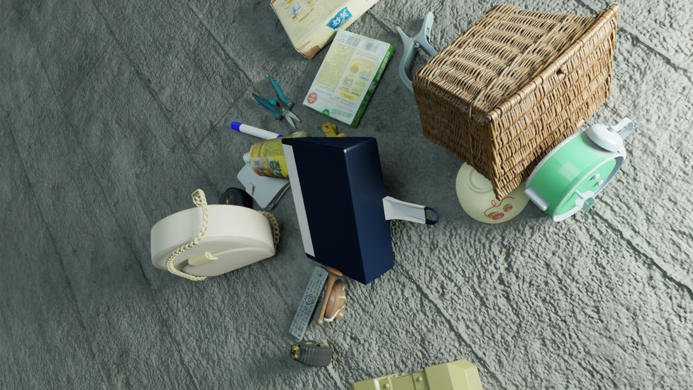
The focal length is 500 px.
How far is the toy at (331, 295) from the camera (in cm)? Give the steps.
Edges: (331, 267), (321, 325)
Actual span across the view ≈ 10.2 cm
Span in pixels = √((331 − 321)² + (325 − 267)²) = 59 px
Distance from the camera = focal length × actual span ÷ span in pixels = 500 × 10.2 ÷ 59 = 86.4 cm
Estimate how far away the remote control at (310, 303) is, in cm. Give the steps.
Edges: (322, 267), (295, 336)
Actual span across the view ≈ 13.7 cm
Span in pixels = √((322 − 295)² + (336 − 267)²) = 74 px
Distance from the camera = focal length × actual span ÷ span in pixels = 500 × 13.7 ÷ 74 = 92.6 cm
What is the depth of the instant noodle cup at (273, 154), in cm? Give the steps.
Edges: (253, 169), (310, 134)
Actual span across the view ≈ 12.9 cm
Span in pixels = √((310 − 253)² + (169 − 134)²) = 67 px
Distance from the camera = focal length × actual span ÷ span in pixels = 500 × 12.9 ÷ 67 = 96.3 cm
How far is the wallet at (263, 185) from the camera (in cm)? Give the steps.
Edges: (241, 168), (280, 198)
Actual span across the view ≈ 10.1 cm
Span in pixels = √((280 − 241)² + (198 − 168)²) = 49 px
Distance from the camera = focal length × actual span ÷ span in pixels = 500 × 10.1 ÷ 49 = 103.1 cm
